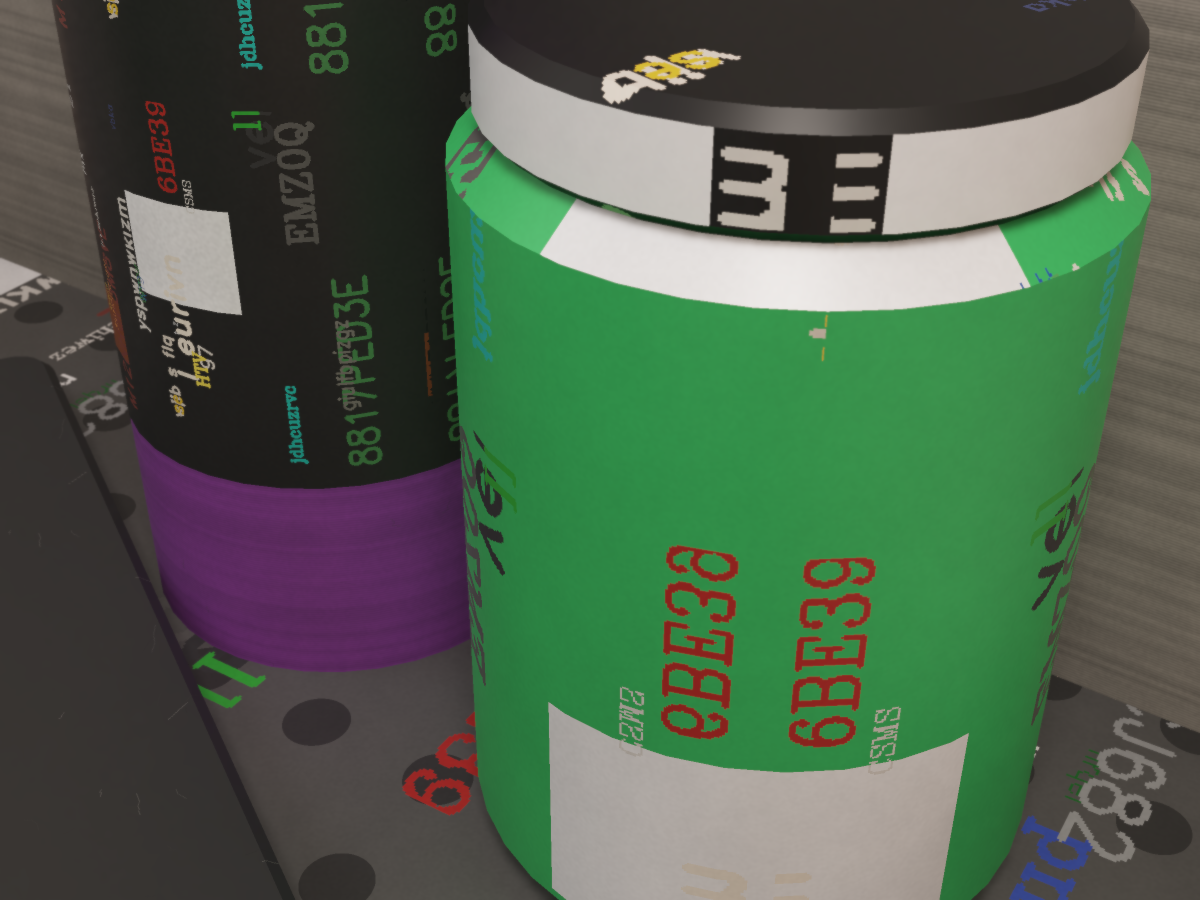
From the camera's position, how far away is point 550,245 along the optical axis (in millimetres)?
177

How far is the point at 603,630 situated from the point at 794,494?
0.03 meters

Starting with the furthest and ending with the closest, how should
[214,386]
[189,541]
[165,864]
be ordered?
[189,541], [214,386], [165,864]

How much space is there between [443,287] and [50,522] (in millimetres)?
103

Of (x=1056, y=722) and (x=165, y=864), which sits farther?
(x=1056, y=722)

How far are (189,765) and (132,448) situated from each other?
0.12m

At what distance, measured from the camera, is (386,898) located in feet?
0.79

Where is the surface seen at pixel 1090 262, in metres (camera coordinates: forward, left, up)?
(0.176, -0.054, 0.021)

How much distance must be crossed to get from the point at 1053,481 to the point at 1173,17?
7.4 cm

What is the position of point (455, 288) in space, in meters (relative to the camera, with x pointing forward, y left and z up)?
(0.203, 0.019, 0.021)

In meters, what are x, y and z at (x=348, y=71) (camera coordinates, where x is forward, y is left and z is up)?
(0.226, 0.036, 0.054)

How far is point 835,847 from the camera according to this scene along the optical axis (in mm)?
211

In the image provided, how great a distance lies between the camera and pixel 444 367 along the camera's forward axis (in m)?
0.26

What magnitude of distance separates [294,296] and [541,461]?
0.225 ft

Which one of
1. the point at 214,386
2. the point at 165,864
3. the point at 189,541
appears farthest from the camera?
the point at 189,541

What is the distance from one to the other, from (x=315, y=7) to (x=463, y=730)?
0.12m

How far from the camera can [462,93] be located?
23.8cm

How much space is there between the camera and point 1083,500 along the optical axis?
20.8 cm

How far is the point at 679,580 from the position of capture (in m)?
0.19

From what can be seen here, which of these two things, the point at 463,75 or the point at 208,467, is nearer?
the point at 463,75

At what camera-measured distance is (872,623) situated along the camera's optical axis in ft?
0.62

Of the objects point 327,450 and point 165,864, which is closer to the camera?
point 165,864

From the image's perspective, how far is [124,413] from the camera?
35.8 cm
